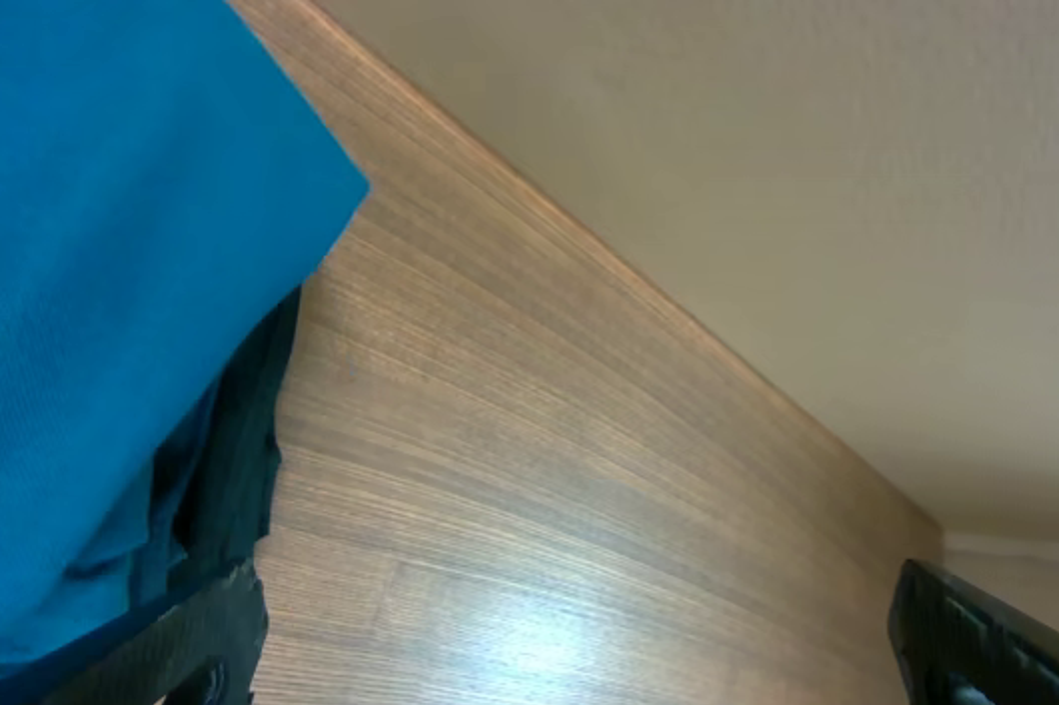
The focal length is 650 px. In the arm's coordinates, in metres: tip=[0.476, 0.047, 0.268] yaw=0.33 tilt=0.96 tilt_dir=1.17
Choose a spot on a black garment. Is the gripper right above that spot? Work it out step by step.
Black garment: at (224, 516)
Spot straight below the gripper: (183, 524)
Gap right in the image ~ 0.015 m
Gap up in the image ~ 0.002 m
Image right, in the arm's axes = (cos(yaw), sin(yaw)) = (cos(0.33), sin(0.33)) = (0.946, 0.324)
Image up, in the arm's axes = (-sin(yaw), cos(yaw)) = (-0.324, 0.946)
Move = gap right * image right + gap up * image up = 0.015 * (0.946, 0.324) + 0.002 * (-0.324, 0.946) = (0.014, 0.007) m
Goal = tip + move = (0.476, 0.047) + (0.014, 0.007) = (0.490, 0.054) m
Length of the move = sqrt(0.014**2 + 0.007**2) = 0.016 m
Lined up (within 0.02 m)? 0.016 < 0.02, so yes
